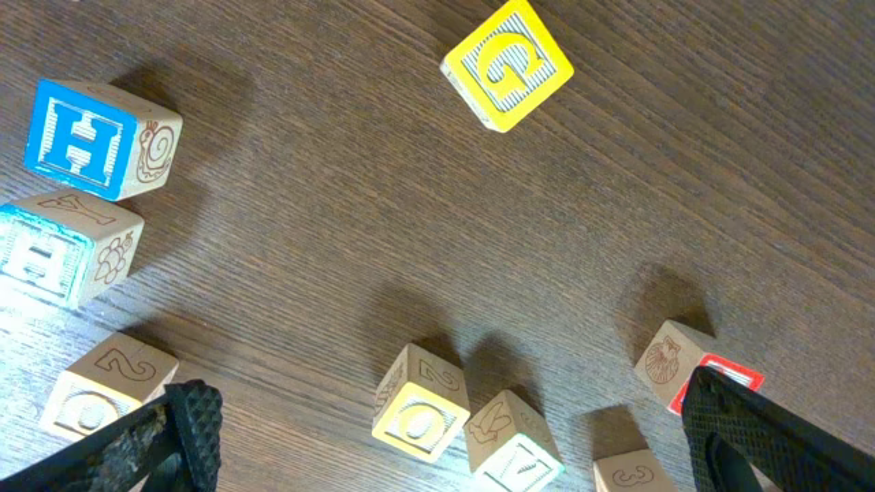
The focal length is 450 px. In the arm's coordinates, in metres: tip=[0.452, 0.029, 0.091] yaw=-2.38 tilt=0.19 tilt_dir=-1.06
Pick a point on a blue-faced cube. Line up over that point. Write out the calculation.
Blue-faced cube: at (69, 234)
Where the gripper would land: (425, 263)
Offset right in the picture ~ -0.121 m
Offset up in the picture ~ 0.020 m
Picture right, in the arm's axes = (cos(yaw), sin(yaw)) = (cos(-2.38), sin(-2.38)) = (-0.724, -0.690)
Picture up, in the arm's axes = (-sin(yaw), cos(yaw)) = (0.690, -0.724)
Move = offset right * picture right + offset up * picture up = -0.121 * (-0.724, -0.690) + 0.020 * (0.690, -0.724) = (0.101, 0.069) m
Target = tip + move = (0.452, 0.029) + (0.101, 0.069) = (0.553, 0.098) m
Length of the move = sqrt(0.101**2 + 0.069**2) = 0.122 m
Lined up before the move (within 0.02 m)? 0.122 >= 0.02, so no
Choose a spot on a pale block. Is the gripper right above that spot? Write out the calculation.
Pale block: at (116, 377)
Where the gripper would land: (425, 263)
Offset right in the picture ~ -0.122 m
Offset up in the picture ~ -0.040 m
Picture right, in the arm's axes = (cos(yaw), sin(yaw)) = (cos(-2.38), sin(-2.38)) = (-0.724, -0.690)
Picture up, in the arm's axes = (-sin(yaw), cos(yaw)) = (0.690, -0.724)
Move = offset right * picture right + offset up * picture up = -0.122 * (-0.724, -0.690) + (-0.040) * (0.690, -0.724) = (0.061, 0.113) m
Target = tip + move = (0.452, 0.029) + (0.061, 0.113) = (0.513, 0.142) m
Length of the move = sqrt(0.061**2 + 0.113**2) = 0.128 m
Lined up (within 0.02 m)? 0.128 >= 0.02, so no
